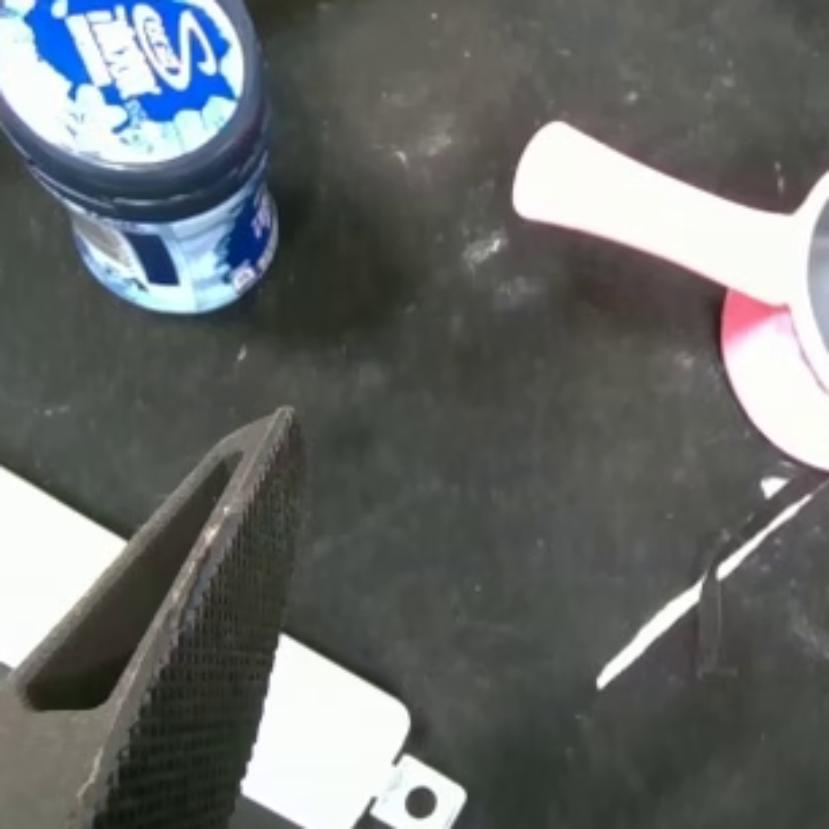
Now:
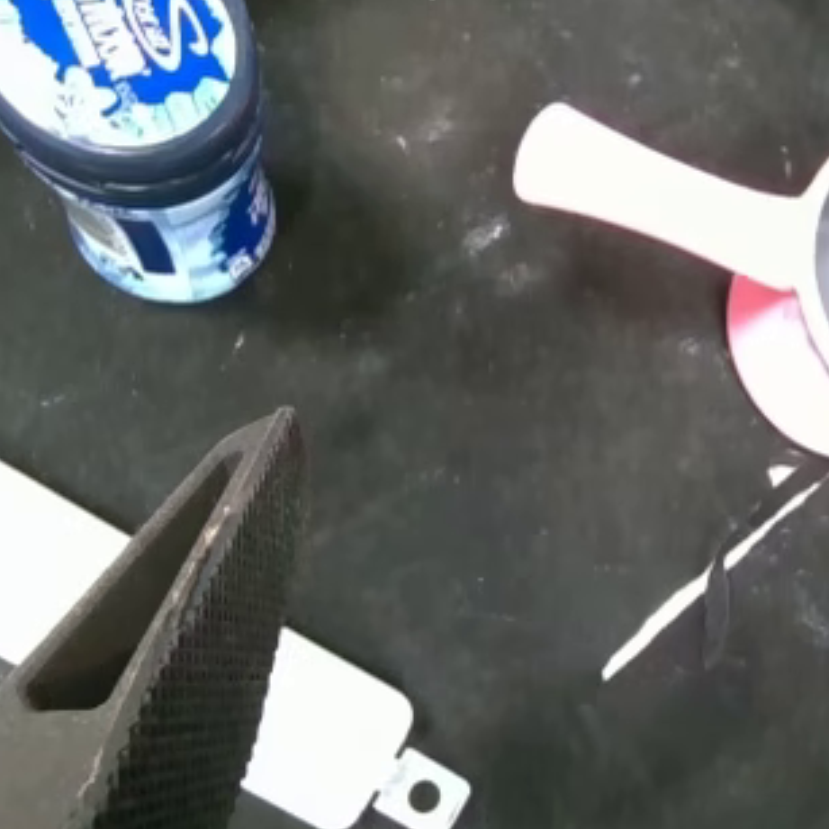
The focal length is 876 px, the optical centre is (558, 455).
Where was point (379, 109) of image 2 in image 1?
[380, 124]
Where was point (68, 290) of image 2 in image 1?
[73, 300]
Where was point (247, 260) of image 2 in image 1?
[249, 272]
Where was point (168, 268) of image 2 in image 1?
[172, 280]
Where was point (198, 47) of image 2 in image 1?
[207, 66]
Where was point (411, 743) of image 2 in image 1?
[408, 750]
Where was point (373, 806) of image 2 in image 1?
[370, 811]
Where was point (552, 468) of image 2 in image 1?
[548, 479]
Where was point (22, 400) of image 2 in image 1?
[27, 409]
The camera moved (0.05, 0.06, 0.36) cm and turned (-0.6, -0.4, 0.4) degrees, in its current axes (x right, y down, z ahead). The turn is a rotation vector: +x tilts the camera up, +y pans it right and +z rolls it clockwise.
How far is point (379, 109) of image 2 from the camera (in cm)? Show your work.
Match in image 1: (380, 124)
Lens distortion: small
Corrected for the turn = (380, 124) rotated by (0.6, 0.4, -0.4) degrees = (383, 115)
Parallax in y = 115 - 109 = 6 px, too small to triangulate
Estimated depth: about 24.7 cm
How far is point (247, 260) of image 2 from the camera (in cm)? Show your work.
Match in image 1: (249, 272)
Lens distortion: small
Corrected for the turn = (249, 272) rotated by (0.6, 0.4, -0.4) degrees = (254, 265)
Parallax in x = 254 - 247 = 7 px, too small to triangulate
Estimated depth: about 22.1 cm
